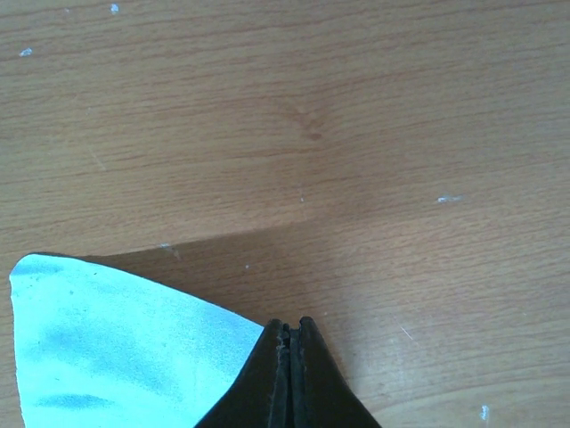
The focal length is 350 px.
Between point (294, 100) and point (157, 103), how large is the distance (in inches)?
1.91

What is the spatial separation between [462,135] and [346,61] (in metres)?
0.048

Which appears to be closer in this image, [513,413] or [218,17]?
[218,17]

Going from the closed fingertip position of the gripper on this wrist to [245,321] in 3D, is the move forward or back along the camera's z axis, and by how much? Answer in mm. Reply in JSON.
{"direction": "forward", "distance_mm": 38}

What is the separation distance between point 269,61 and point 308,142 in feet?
0.100

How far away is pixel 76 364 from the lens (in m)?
0.139

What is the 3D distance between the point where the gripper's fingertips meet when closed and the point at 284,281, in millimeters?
37

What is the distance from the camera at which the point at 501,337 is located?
133mm

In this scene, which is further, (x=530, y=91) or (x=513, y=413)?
(x=513, y=413)

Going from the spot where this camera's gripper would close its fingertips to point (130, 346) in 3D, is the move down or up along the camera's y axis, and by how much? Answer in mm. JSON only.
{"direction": "down", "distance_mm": 21}

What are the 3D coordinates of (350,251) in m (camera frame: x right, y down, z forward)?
(0.024, 0.014, 0.129)

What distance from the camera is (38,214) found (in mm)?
132

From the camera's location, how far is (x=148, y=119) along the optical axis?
0.406 ft

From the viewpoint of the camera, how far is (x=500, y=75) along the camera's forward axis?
0.383 feet

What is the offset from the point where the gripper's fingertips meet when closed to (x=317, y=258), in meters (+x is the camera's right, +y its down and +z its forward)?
(0.011, -0.016, 0.035)

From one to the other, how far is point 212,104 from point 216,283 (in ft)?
0.216

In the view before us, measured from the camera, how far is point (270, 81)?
120mm

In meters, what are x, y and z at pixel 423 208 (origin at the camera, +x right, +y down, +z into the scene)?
(0.050, -0.001, 0.126)

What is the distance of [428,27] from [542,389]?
14.3 cm

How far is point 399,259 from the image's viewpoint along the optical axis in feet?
0.424

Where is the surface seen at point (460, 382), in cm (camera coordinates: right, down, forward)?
(7.0, 6.8, 13.7)

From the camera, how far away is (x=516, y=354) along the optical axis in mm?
134

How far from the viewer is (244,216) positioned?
129 millimetres

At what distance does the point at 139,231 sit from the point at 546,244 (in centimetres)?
15.1
